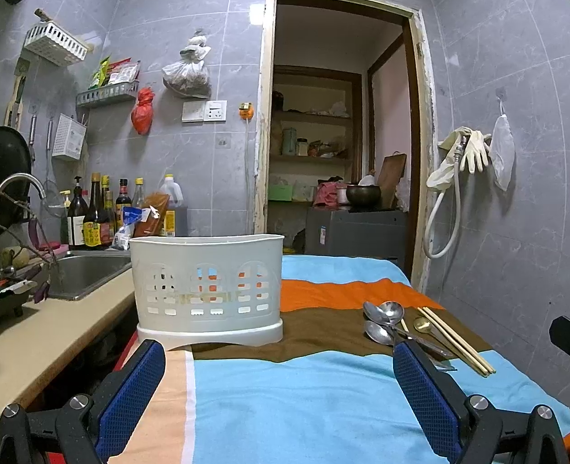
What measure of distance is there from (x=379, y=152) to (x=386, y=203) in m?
0.61

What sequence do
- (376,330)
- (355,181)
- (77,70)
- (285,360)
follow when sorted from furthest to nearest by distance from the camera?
(355,181) → (77,70) → (376,330) → (285,360)

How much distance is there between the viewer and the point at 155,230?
2.915 ft

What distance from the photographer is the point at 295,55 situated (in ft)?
6.96

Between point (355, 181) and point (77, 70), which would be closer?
point (77, 70)

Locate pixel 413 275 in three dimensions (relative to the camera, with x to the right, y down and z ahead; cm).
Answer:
(59.5, 18.9, 118.4)

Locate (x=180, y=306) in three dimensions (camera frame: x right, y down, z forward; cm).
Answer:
(-11.8, 8.2, 29.0)

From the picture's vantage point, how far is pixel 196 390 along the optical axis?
0.701 ft

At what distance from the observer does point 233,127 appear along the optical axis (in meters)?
1.00

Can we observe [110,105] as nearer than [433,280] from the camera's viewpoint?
Yes

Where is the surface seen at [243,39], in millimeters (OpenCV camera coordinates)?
(-165, -814, 956)

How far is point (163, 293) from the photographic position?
11.30 inches

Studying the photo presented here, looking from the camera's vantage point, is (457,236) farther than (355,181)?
No

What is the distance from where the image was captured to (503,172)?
2.272 feet

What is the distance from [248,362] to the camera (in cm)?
27.1

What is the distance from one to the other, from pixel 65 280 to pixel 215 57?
3.284 ft

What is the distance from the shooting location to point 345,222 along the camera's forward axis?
1.46m

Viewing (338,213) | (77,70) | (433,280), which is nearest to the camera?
(77,70)

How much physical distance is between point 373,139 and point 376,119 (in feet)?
0.57

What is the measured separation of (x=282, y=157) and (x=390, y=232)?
3.961ft

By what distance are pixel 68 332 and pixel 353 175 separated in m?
2.29

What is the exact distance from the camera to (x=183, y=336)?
0.29m

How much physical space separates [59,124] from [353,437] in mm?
1184
